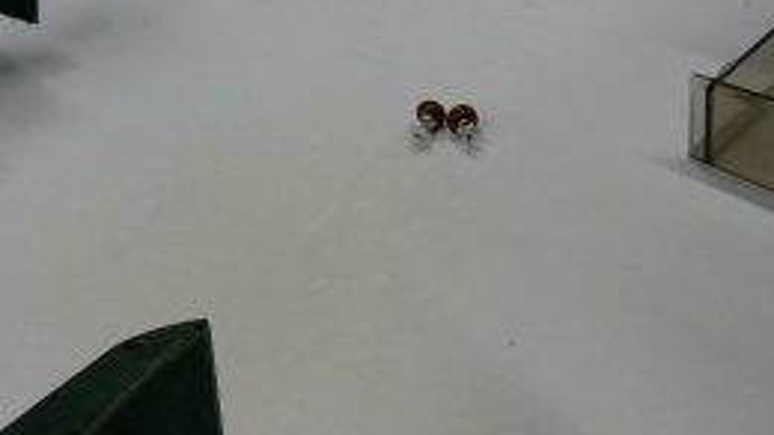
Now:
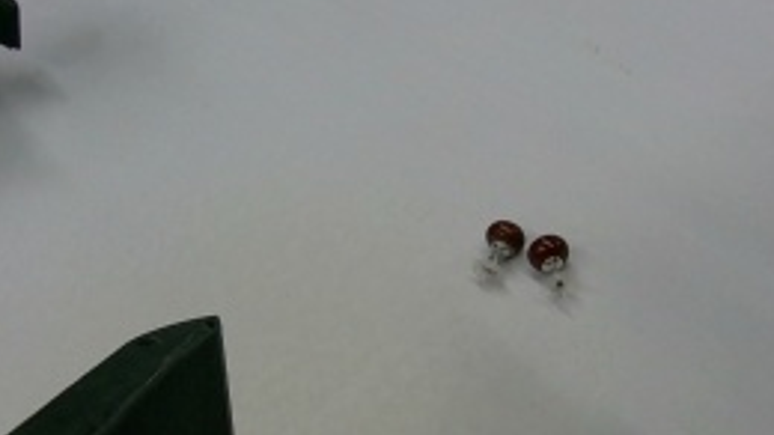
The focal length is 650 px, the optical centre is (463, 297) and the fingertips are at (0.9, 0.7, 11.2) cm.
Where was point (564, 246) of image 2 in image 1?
[473, 113]
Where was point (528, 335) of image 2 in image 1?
[450, 182]
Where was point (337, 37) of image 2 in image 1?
[302, 3]
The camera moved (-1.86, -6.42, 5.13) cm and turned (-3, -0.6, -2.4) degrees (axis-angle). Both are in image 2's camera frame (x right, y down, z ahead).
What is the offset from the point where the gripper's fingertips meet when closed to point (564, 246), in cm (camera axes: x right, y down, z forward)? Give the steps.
Match in image 1: (473, 113)
Lens distortion: small
Without the rotation = (473, 113) rotated by (3, 0.6, 2.4) degrees = (489, 76)
Parallax in y = 76 - 246 = -170 px
Pixels from centre = 76 - 297 = -221 px
Depth = (focal length · move down - pixels from centre · move ahead) / parallax = (650 · (-6.42) - (-221) · 5.13) / (-170) = (-4173 - (-1133.73)) / (-170) = -3039.27 / (-170) = 17.9 cm
Right of the camera = (x - centre x) · depth / focal length = (564 - 463) · 17.9 / 650 = 2.8 cm
Down from the camera = (y - centre y) · depth / focal length = (246 - 297) · 17.9 / 650 = -1.4 cm
From the fingertips = (right, down, depth) - fingertips = (2.8, -1.4, 17.9) - (0.9, 0.7, 11.2) = (1.9, -2.1, 6.7) cm
If I closed now, would that point be between the fingertips? no
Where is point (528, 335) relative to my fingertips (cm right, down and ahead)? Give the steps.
Match in image 1: (450, 182)
Lens distortion: small
Without the rotation = (450, 182) rotated by (3, 0.6, 2.4) degrees = (462, 146)
Parallax in y = 146 - 335 = -189 px
Pixels from centre = 146 - 297 = -151 px
Depth = (focal length · move down - pixels from centre · move ahead) / parallax = (650 · (-6.42) - (-151) · 5.13) / (-189) = (-4173 - (-774.63)) / (-189) = -3398.37 / (-189) = 18.0 cm
Right of the camera = (x - centre x) · depth / focal length = (528 - 463) · 18.0 / 650 = 1.8 cm
Down from the camera = (y - centre y) · depth / focal length = (335 - 297) · 18.0 / 650 = 1.1 cm
From the fingertips = (right, down, depth) - fingertips = (1.8, 1.1, 18.0) - (0.9, 0.7, 11.2) = (0.9, 0.4, 6.8) cm
If I closed now, would that point be between the fingertips? no
